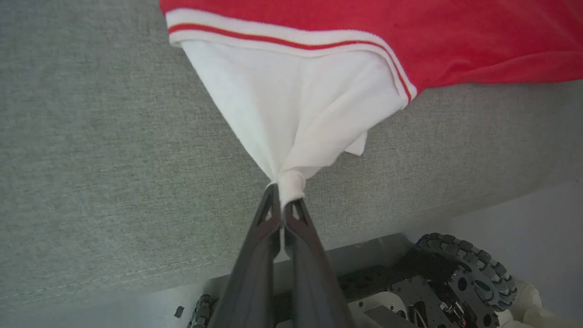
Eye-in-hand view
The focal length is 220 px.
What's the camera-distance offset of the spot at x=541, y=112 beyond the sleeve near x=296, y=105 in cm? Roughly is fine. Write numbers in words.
Ten centimetres
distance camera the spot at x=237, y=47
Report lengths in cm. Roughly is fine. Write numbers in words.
Thirteen centimetres
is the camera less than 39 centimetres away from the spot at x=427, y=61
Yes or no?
Yes
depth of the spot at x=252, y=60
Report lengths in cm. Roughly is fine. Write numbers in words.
Thirteen centimetres
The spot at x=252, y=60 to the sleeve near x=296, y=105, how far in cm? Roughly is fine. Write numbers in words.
Four centimetres
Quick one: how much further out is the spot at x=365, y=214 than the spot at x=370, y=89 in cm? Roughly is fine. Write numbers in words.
Three centimetres
